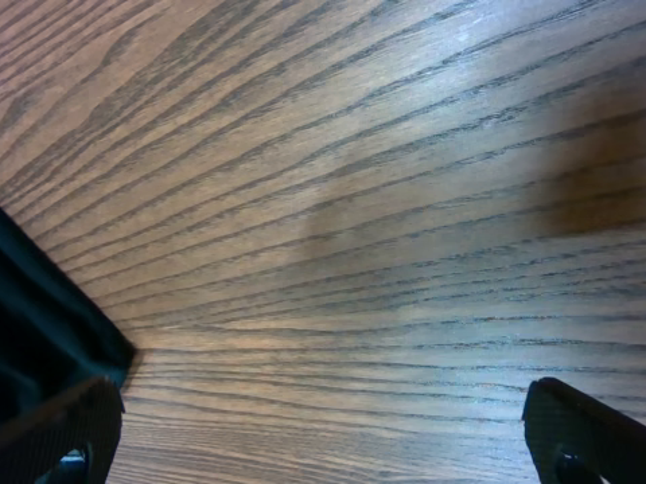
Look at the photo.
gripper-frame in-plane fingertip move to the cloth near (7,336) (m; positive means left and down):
(0.177, 0.079)
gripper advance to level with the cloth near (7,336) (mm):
125
